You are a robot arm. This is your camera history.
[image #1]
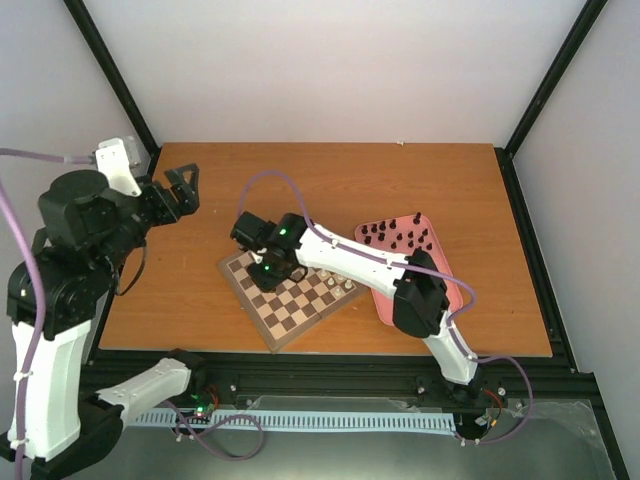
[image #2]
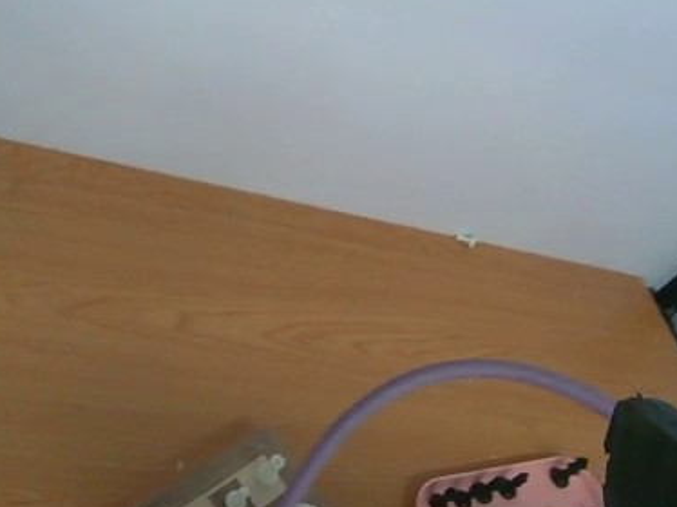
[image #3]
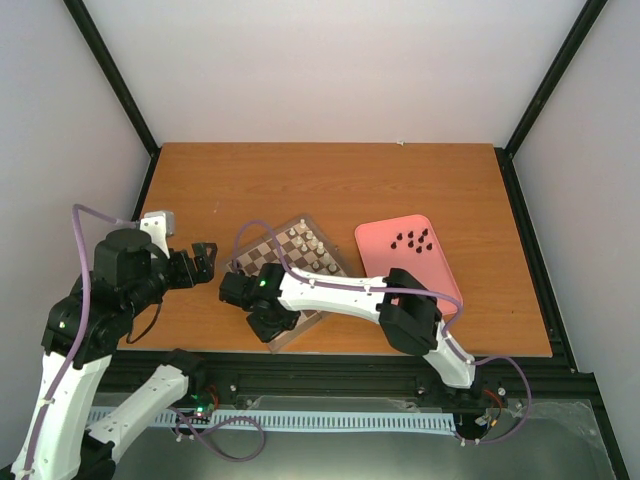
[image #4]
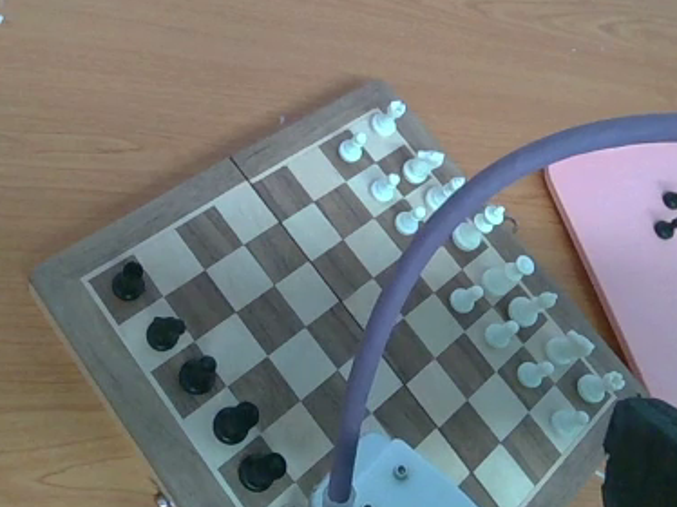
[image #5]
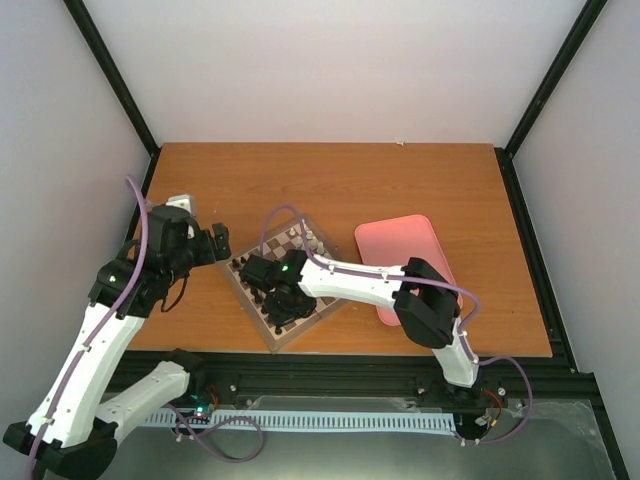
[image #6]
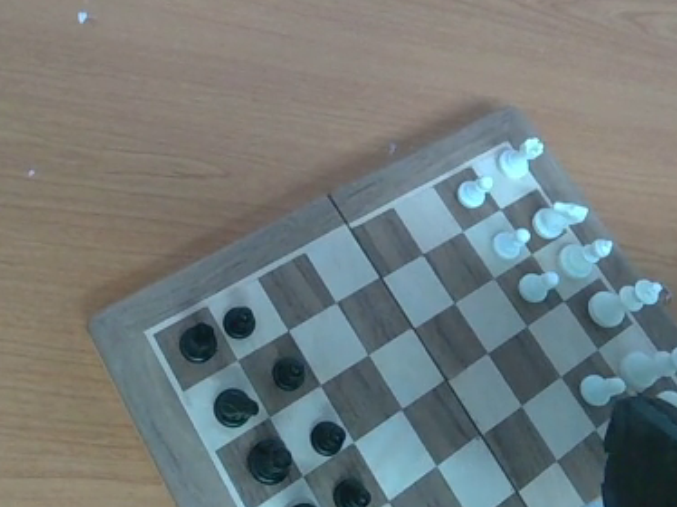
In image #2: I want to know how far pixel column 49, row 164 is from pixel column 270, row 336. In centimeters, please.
29.7 centimetres
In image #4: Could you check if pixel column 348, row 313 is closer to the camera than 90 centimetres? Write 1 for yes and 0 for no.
1
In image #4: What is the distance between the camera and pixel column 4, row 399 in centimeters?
Roughly 36.9 centimetres.
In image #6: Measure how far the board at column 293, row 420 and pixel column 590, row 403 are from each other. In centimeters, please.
That's roughly 15.9 centimetres.
